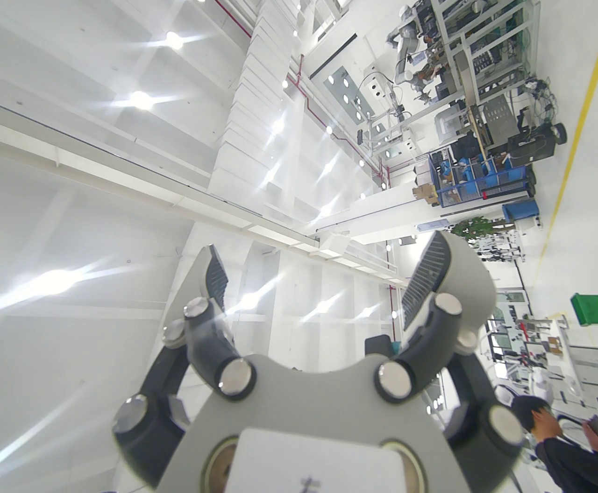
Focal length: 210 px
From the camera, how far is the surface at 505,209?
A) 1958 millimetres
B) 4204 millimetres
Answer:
B)
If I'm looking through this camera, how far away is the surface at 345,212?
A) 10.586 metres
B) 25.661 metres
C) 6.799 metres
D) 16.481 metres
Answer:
C)
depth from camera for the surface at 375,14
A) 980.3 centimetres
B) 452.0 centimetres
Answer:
B)
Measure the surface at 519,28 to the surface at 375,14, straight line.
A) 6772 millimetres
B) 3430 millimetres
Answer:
B)
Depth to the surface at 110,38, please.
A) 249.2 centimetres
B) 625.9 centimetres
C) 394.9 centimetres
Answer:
C)
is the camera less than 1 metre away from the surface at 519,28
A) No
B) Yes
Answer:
A)
